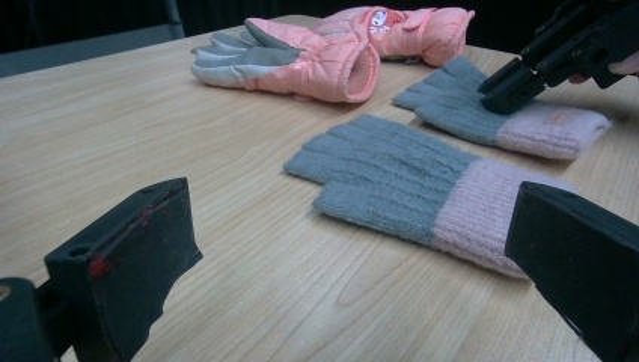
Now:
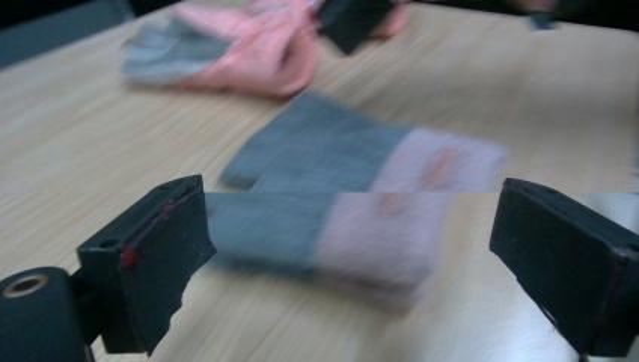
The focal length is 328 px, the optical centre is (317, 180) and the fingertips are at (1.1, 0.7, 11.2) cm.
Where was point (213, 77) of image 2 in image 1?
[279, 81]
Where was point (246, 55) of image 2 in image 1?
[313, 64]
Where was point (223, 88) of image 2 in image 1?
[287, 93]
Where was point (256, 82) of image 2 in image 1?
[323, 88]
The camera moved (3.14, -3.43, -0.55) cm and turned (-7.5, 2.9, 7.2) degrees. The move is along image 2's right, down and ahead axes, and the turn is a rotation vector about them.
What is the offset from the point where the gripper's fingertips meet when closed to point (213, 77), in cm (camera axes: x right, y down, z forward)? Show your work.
Match in image 1: (279, 81)
Lens distortion: small
With the camera's turn undone = (279, 81) rotated by (7.5, -2.9, -7.2) degrees = (244, 38)
Shift in y = 38 - 77 = -39 px
Pixels from centre = 38 - 180 = -142 px
Depth = (focal length * move down - pixels from centre * move ahead) / shift = (328 * (-3.43) - (-142) * (-0.55)) / (-39) = (-1125.04 - 78.1) / (-39) = -1203.14 / (-39) = 30.8 cm
Right of the camera ~ -9.9 cm
Down from the camera ~ -9.7 cm
Offset = (right, down, depth) - fingertips = (-9.9, -9.7, 30.8) - (1.1, 0.7, 11.2) = (-11.0, -10.4, 19.6) cm
If I closed now, would that point be between the fingertips? no
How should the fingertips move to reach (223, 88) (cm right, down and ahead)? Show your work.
Match in image 1: (287, 93)
Lens distortion: small
With the camera's turn undone = (287, 93) rotated by (7.5, -2.9, -7.2) degrees = (254, 50)
Shift in y = 50 - 88 = -38 px
Pixels from centre = 50 - 180 = -130 px
Depth = (focal length * move down - pixels from centre * move ahead) / shift = (328 * (-3.43) - (-130) * (-0.55)) / (-38) = (-1125.04 - 71.5) / (-38) = -1196.54 / (-38) = 31.5 cm
Right of the camera = (x - centre x) * depth / focal length = (223 - 317) * 31.5 / 328 = -9.0 cm
Down from the camera = (y - centre y) * depth / focal length = (88 - 180) * 31.5 / 328 = -8.8 cm
Offset = (right, down, depth) - fingertips = (-9.0, -8.8, 31.5) - (1.1, 0.7, 11.2) = (-10.1, -9.5, 20.3) cm
If I closed now, would that point be between the fingertips? no
